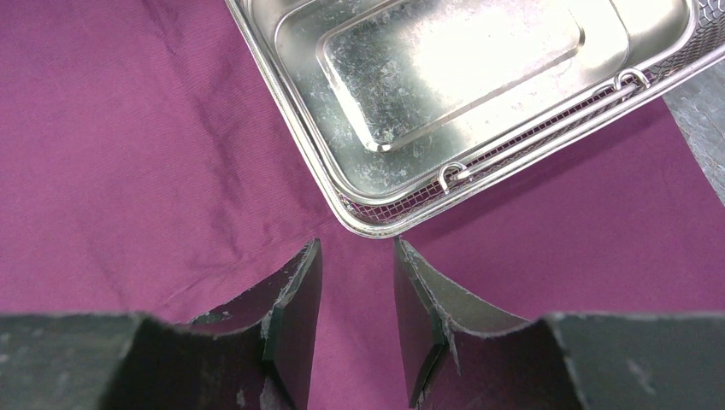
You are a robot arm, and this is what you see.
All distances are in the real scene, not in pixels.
Could you work out the distance between the spot at pixel <175, 112> and the spot at pixel <636, 391>? -> About 0.287 metres
Does the gap between the lens and the spot at pixel <68, 53> exceed 0.4 metres? -> No
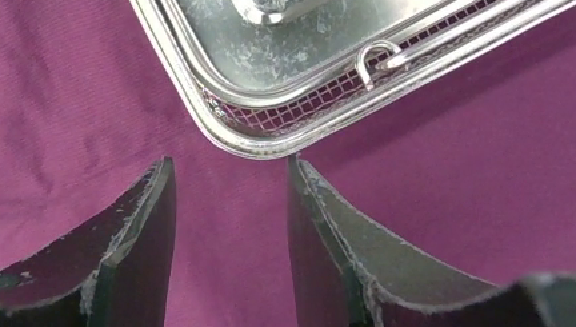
Could you work out the distance between the spot at pixel <50, 50> and the spot at pixel <219, 218>? -> About 0.107 metres
Does the gap between the lens and the spot at pixel <258, 283> exceed 0.6 metres? -> No
